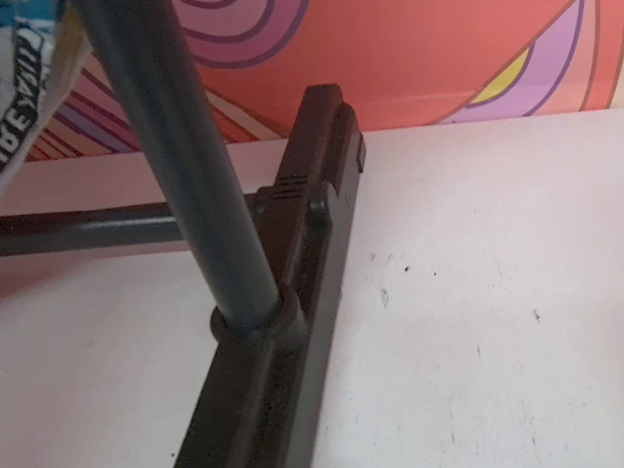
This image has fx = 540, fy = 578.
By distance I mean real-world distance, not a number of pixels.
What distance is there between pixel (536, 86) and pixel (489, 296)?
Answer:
~21.3cm
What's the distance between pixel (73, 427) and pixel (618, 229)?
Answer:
~27.1cm
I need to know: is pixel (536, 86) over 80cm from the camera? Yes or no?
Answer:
no
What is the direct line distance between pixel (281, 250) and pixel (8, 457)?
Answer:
~13.5cm
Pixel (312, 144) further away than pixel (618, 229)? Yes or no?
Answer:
yes
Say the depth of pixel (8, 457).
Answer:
~24.8cm
